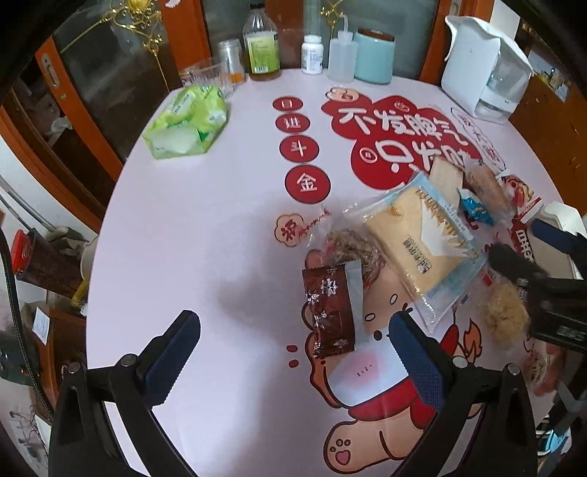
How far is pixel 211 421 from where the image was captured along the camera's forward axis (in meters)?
0.163

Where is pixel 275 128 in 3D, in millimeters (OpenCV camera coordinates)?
(-26, -191, 323)

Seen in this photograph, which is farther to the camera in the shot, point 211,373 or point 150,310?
point 150,310

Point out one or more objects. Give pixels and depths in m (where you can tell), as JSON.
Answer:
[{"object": "brown snowflake packet", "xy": [330, 312], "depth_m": 0.189}, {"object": "teal canister", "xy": [374, 55]}, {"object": "white water pitcher", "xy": [481, 70]}, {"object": "green tissue pack", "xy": [187, 121], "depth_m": 0.279}, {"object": "pink printed tablecloth", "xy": [206, 257], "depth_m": 0.235}, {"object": "twisted pastry bag", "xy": [352, 246], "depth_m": 0.205}]

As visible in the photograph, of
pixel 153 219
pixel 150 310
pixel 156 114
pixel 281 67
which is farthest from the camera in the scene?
pixel 281 67

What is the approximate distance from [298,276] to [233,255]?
0.237 feet

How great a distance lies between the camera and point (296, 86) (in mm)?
393

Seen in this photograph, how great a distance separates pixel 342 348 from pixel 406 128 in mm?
383

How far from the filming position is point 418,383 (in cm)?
7.1

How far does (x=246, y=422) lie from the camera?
6.48 inches

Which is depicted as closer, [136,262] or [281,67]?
[136,262]

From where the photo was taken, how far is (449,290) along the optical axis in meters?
0.202

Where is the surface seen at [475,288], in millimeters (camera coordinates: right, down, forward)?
(231, 50, 212)

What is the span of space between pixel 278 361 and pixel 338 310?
0.239 feet

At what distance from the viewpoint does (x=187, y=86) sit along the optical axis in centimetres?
35.2

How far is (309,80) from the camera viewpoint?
410 mm

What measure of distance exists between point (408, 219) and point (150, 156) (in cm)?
40.4

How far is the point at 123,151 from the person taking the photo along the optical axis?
61.0 centimetres
